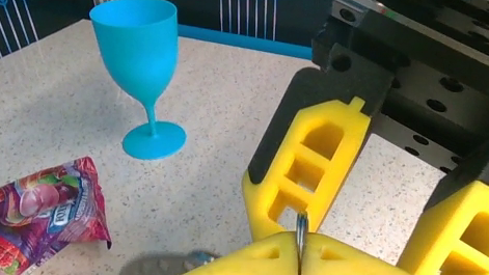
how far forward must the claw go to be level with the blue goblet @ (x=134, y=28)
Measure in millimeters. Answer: Approximately 295 millimeters
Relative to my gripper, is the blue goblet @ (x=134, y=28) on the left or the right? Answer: Left
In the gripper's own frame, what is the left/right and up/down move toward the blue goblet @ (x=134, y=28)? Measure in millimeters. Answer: 155 millimeters to the left; 30 millimeters down
